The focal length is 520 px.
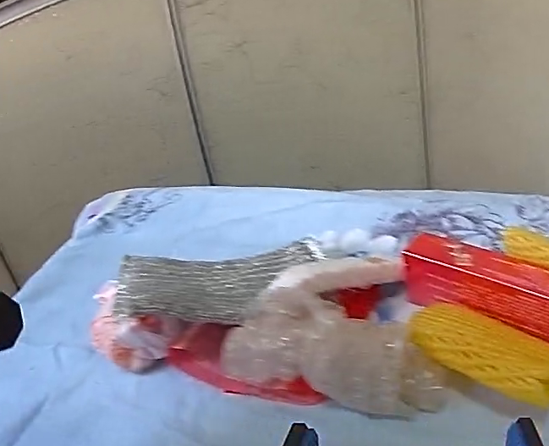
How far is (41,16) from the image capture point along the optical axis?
27.00 inches

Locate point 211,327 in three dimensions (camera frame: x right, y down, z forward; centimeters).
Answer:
(-3.6, 5.5, 27.9)

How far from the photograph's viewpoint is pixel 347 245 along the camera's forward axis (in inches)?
14.15

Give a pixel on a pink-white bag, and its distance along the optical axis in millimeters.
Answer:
(122,344), 278 millimeters

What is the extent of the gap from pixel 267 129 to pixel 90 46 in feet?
1.06

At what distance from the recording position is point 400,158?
3.083 ft

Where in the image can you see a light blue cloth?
[88,445]

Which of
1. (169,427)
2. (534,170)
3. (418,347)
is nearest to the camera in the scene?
(418,347)

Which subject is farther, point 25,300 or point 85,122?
point 85,122

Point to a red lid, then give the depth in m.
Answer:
(206, 356), 0.280 m

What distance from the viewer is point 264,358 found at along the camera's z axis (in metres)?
0.24

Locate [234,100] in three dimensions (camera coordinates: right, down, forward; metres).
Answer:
(-0.069, -0.195, 0.821)

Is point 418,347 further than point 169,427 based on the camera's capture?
No

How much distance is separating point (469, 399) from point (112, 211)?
0.36 metres

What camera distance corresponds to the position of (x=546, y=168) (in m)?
1.03

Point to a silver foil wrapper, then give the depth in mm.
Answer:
(189, 289), 282 mm

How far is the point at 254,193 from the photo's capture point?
0.43 metres

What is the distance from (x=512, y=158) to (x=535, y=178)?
94 mm

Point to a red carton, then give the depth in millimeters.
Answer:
(528, 301), 229 millimeters

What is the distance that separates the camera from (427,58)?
86.2 centimetres

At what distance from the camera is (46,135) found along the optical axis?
76.5 cm
